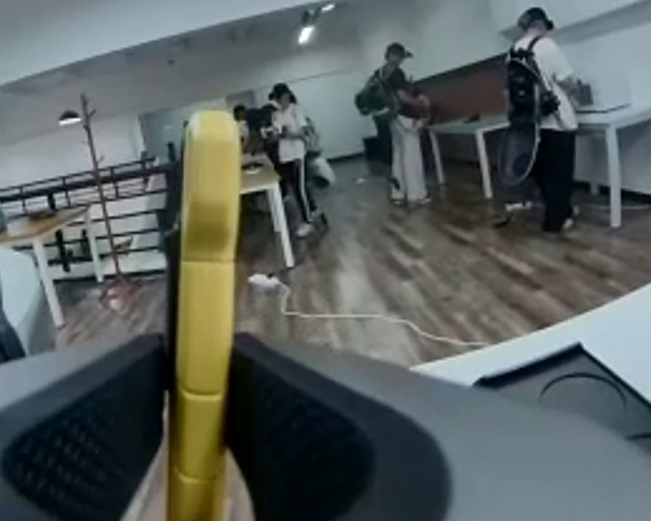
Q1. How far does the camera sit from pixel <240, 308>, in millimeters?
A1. 2533 millimeters

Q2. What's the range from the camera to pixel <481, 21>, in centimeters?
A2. 369.8 centimeters

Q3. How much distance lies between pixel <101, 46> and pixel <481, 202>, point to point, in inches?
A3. 153.1 inches

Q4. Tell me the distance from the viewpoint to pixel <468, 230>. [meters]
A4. 3.258 meters

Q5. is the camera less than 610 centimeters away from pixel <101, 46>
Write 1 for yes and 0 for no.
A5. 1

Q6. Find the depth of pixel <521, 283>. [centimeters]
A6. 232.3 centimeters

